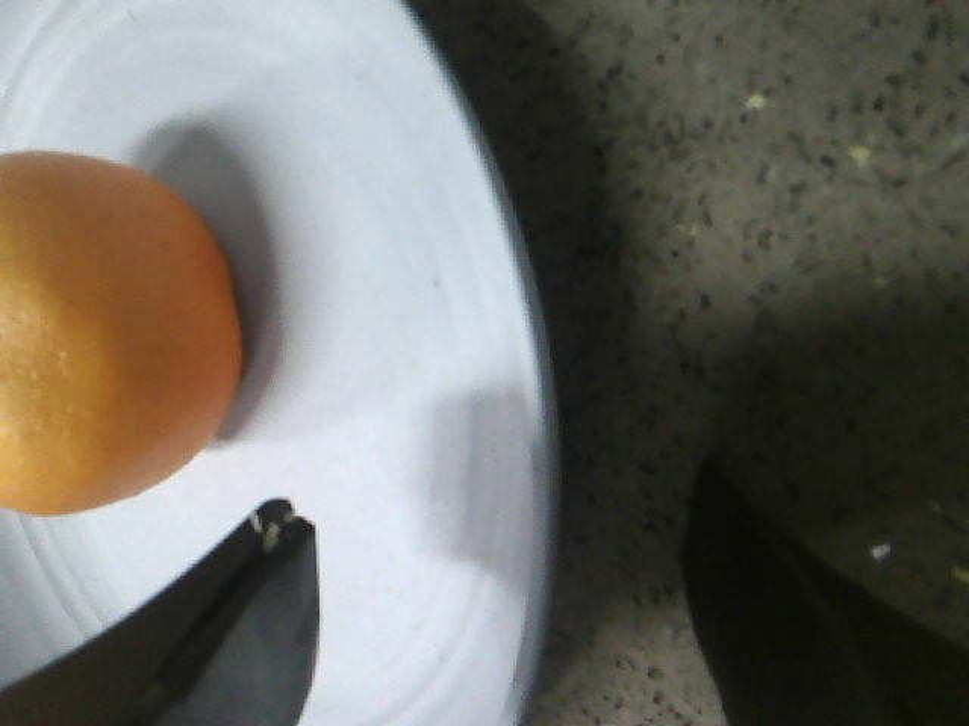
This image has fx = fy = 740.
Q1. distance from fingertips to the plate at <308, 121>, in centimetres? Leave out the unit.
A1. 9.5

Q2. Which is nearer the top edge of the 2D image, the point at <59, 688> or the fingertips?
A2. the fingertips

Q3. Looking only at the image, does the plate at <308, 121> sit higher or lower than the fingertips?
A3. higher

